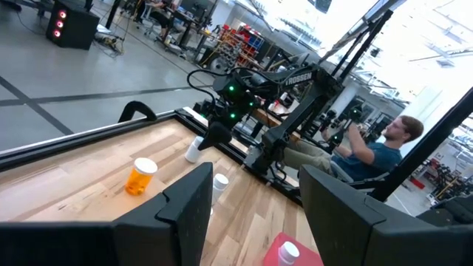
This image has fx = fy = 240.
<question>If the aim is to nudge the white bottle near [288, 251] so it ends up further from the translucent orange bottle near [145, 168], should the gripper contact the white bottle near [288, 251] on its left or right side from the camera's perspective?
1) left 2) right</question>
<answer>1) left</answer>
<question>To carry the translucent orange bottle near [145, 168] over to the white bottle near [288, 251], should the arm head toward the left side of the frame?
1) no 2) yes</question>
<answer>1) no</answer>
